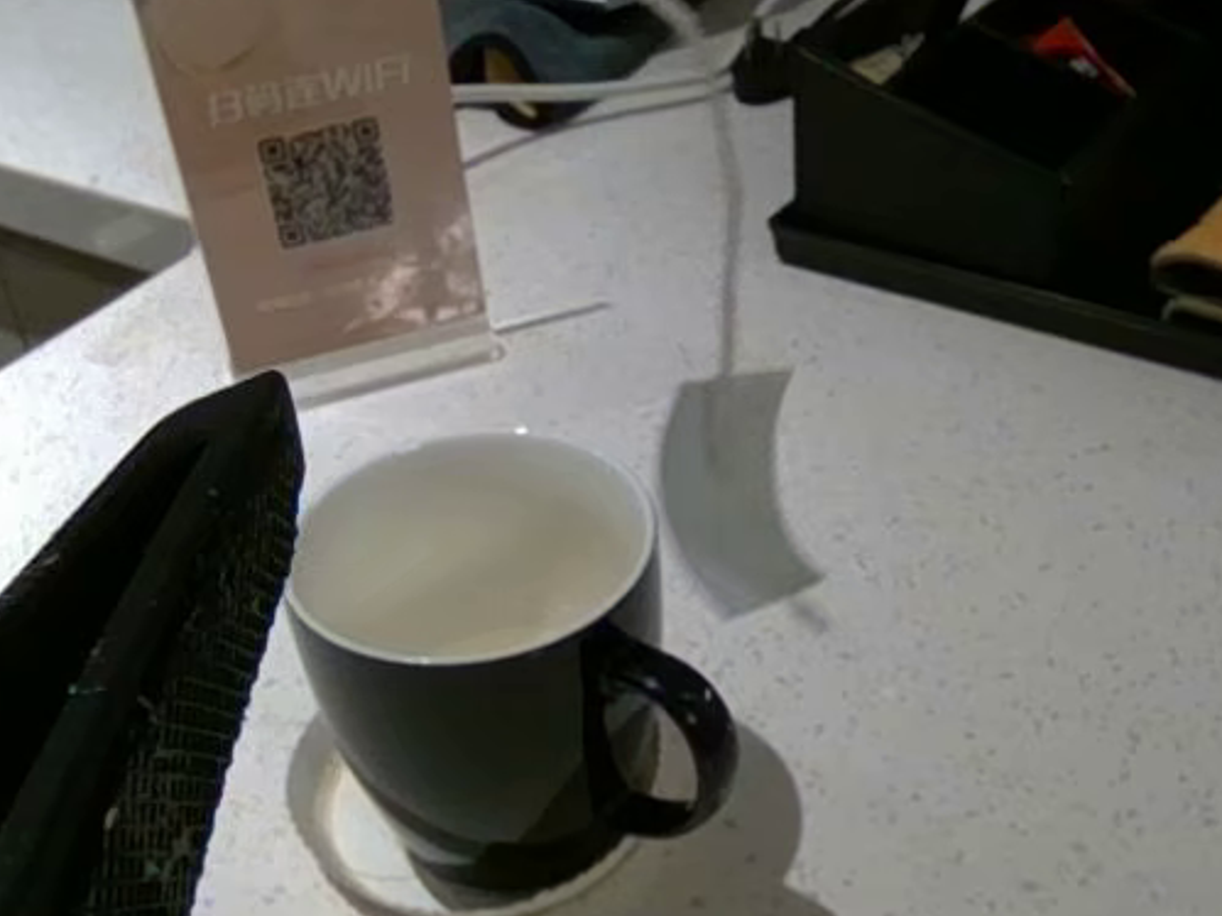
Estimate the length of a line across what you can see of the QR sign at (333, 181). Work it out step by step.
Actual size ≈ 4.2 cm
Opposite edges: (267, 195), (385, 171)
Size in pixels = √((385 - 267)² + (195 - 171)²) = 120 px
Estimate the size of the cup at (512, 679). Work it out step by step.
Actual size ≈ 11.8 cm
Opposite edges: (427, 444), (581, 870)
Size in pixels = √((581 - 427)² + (870 - 444)²) = 453 px
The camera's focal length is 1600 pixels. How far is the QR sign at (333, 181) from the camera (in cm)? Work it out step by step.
Distance = focal length × actual size / size in pixels = 1600 × 4.2 / 120 = 56.0 cm
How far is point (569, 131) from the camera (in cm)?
76.9
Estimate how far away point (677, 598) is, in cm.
50.7
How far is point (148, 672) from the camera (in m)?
0.10
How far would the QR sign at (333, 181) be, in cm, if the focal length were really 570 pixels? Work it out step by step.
Distance = focal length × actual size / size in pixels = 570 × 4.2 / 120 = 19.9 cm
